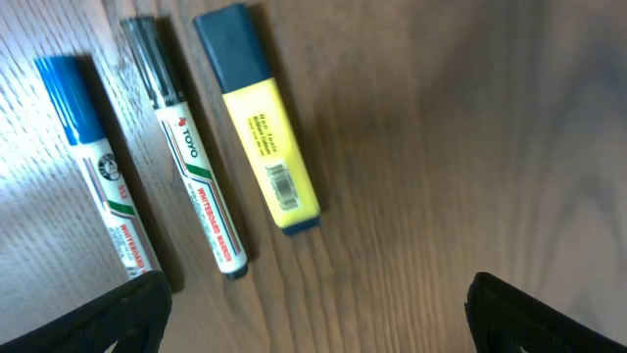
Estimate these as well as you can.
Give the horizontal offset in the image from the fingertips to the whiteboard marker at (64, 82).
10.8 cm left.

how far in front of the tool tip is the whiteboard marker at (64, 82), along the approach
6.9 cm.

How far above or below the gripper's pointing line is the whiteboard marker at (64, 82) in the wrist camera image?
4.9 cm up.

